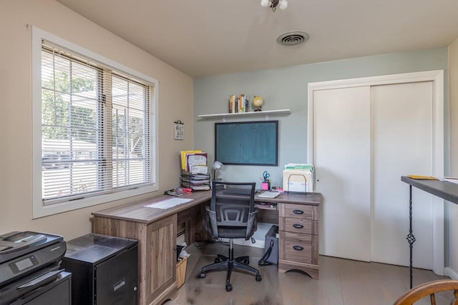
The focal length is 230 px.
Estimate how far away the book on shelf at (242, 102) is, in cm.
325.0
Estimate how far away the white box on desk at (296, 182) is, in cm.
275.8
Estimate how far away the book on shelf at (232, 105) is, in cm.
330.5
